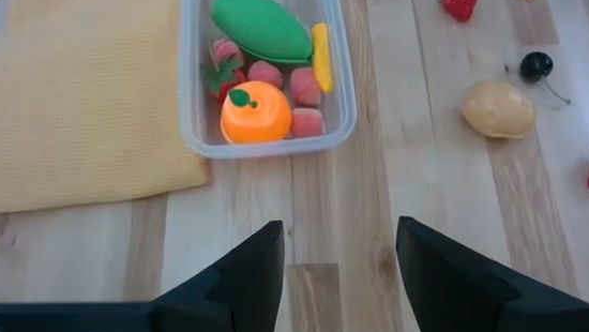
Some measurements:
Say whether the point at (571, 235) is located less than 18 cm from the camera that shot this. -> nope
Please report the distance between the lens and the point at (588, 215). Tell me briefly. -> Maybe 26.3 cm.
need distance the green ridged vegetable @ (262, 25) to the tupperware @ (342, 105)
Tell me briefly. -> It comes to 9.6 cm.
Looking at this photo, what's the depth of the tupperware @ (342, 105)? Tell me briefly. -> Estimated at 24.9 cm.
